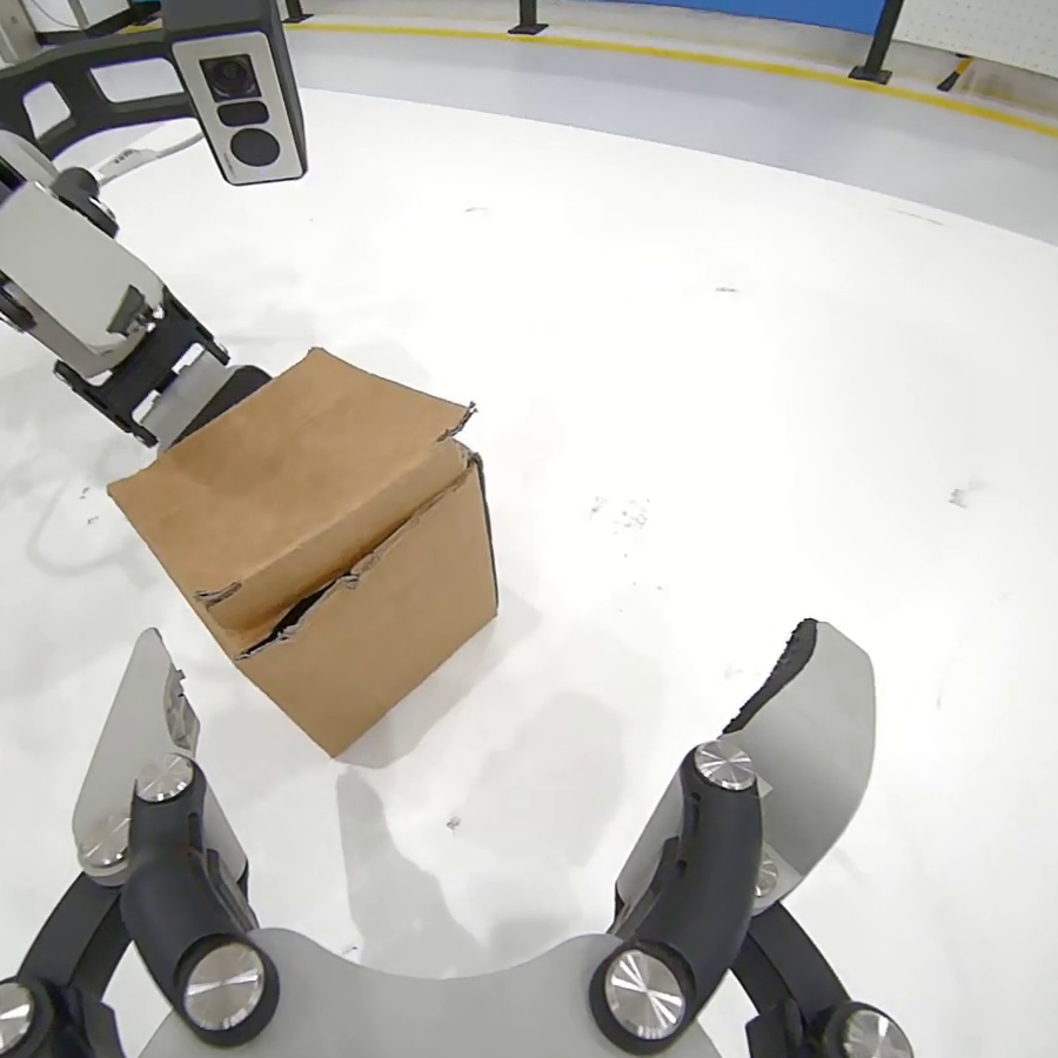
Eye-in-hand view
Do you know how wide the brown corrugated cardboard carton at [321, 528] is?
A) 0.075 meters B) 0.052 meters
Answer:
A)
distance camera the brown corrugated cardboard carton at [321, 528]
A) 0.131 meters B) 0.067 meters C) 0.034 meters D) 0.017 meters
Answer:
A)
